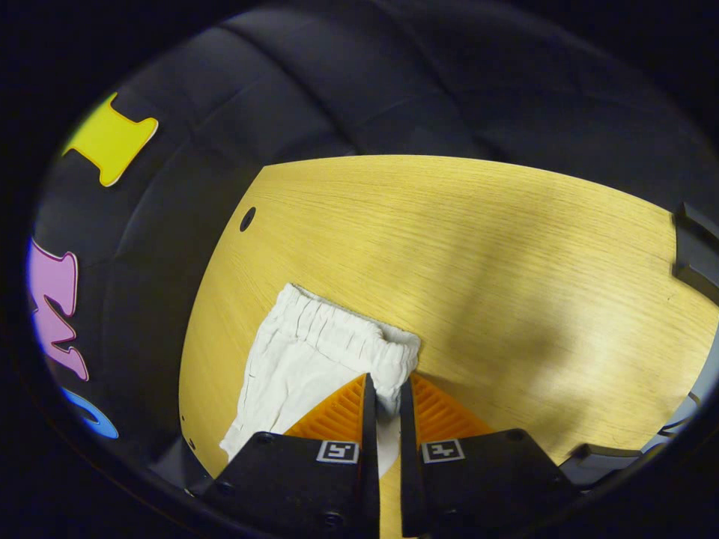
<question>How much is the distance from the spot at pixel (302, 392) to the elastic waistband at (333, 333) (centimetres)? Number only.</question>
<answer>6.9</answer>
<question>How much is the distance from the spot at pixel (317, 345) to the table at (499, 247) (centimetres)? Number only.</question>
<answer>16.2</answer>
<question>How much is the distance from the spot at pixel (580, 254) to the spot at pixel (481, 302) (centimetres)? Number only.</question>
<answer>7.6</answer>
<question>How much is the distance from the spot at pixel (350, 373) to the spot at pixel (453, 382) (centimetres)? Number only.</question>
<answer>7.3</answer>
